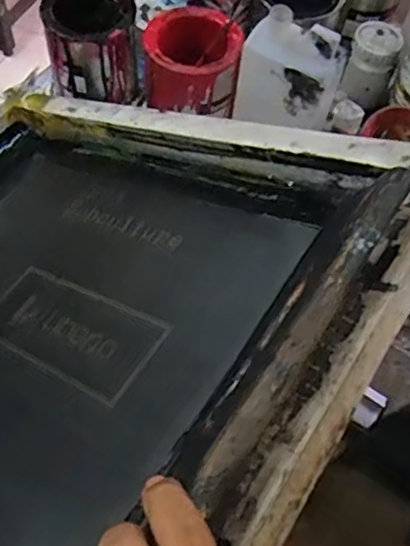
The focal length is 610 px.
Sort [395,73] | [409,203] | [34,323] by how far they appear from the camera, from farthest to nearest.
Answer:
[395,73]
[34,323]
[409,203]

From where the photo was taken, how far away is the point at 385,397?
641mm

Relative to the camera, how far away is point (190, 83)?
63.8 cm

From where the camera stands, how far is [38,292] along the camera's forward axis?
20.98 inches

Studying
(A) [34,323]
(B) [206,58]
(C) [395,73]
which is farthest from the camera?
(C) [395,73]

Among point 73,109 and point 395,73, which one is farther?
point 395,73

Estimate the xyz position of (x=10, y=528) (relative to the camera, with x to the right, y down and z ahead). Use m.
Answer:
(-0.119, 0.156, 0.400)

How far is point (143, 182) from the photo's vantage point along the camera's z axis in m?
0.589

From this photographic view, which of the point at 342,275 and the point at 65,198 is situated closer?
the point at 342,275

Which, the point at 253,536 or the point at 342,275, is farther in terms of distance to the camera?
the point at 342,275

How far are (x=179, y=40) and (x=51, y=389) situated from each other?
0.413 meters

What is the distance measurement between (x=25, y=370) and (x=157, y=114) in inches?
10.51

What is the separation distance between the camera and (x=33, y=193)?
0.632 meters

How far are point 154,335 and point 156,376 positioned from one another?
0.036 m

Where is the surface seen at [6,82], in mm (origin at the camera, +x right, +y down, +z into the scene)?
(-654, -629, 1975)

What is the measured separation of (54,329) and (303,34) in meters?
0.361

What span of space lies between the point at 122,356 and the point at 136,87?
458 millimetres

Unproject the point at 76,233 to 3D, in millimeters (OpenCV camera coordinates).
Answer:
(-121, -38, 575)

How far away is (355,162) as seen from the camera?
17.67 inches

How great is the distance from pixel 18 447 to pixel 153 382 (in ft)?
0.331

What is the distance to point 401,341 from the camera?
0.676 meters

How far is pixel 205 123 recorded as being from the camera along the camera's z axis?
1.818 feet

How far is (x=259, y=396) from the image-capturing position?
30.5cm
